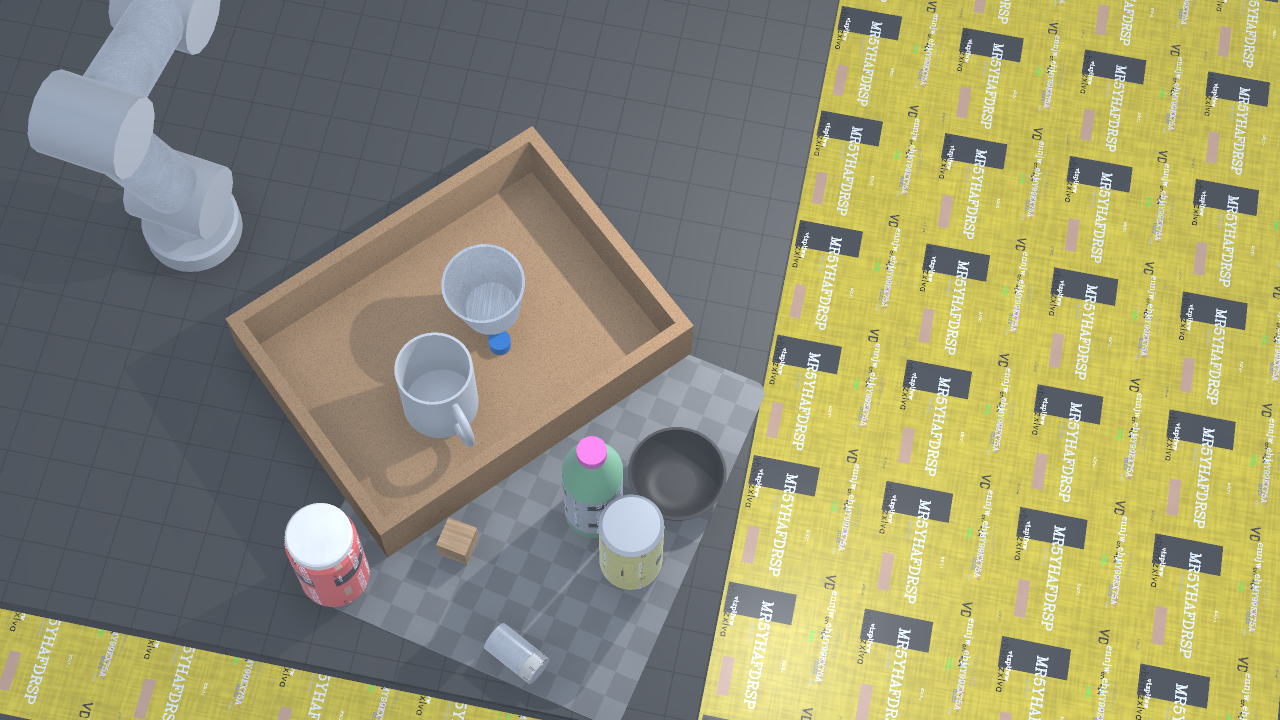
camera to the bottle at (590, 483) distance pls
Roughly is fine.
The depth is 2.1 metres.
Please identify which of the surface at (1176, 162) and the cap at (499, 343) is nearest the camera.
The cap at (499, 343) is the nearer one.
How far off is the cup at (484, 287) from whoever took this picture? Roughly is fine.
The cup at (484, 287) sits about 2.3 metres away.
